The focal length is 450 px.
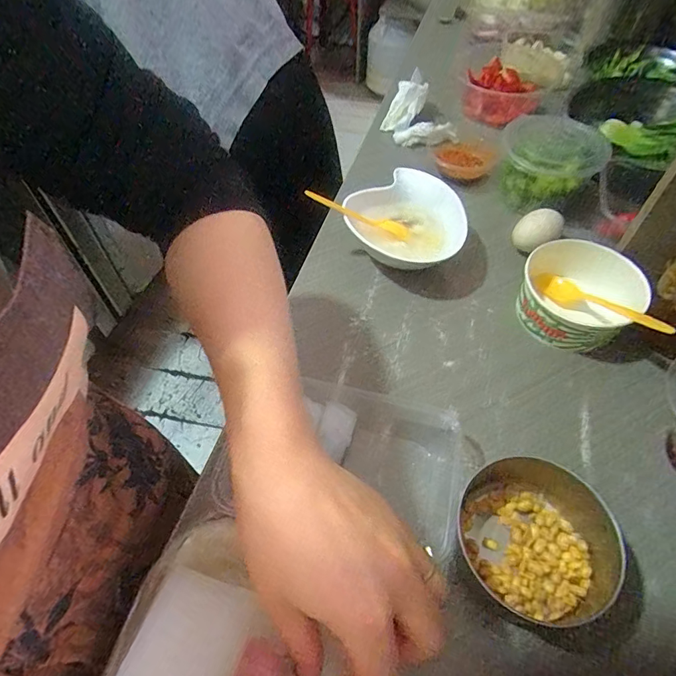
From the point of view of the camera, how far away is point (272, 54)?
717 mm

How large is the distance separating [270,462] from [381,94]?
2212 mm

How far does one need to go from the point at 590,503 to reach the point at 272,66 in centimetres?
72.9

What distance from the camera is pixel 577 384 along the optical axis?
40.1 cm

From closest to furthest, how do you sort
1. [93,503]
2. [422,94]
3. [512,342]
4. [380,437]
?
1. [93,503]
2. [380,437]
3. [512,342]
4. [422,94]

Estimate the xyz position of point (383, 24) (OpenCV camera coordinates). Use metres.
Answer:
(0.175, -1.199, 1.740)

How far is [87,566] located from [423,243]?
0.396m

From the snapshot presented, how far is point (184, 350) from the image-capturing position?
143.9cm

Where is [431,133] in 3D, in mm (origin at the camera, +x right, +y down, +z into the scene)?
(120, -263, 584)

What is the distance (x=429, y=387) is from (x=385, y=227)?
0.579 ft

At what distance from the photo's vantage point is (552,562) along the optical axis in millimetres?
311

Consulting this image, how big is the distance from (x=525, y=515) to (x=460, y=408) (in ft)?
0.309

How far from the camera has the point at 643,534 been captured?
334 mm

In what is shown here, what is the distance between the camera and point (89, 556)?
28.8cm

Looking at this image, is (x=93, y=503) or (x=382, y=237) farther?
(x=382, y=237)

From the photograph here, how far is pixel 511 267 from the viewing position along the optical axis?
0.478m

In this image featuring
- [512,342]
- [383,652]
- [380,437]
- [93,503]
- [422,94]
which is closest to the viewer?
[383,652]

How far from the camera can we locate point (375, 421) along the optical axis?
1.233 feet

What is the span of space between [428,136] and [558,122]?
0.508 feet

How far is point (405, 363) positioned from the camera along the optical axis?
41.3 centimetres

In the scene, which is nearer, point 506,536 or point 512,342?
point 506,536

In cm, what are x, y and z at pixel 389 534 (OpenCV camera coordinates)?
(2.5, 9.4, 21.6)

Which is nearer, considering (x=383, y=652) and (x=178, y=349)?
(x=383, y=652)
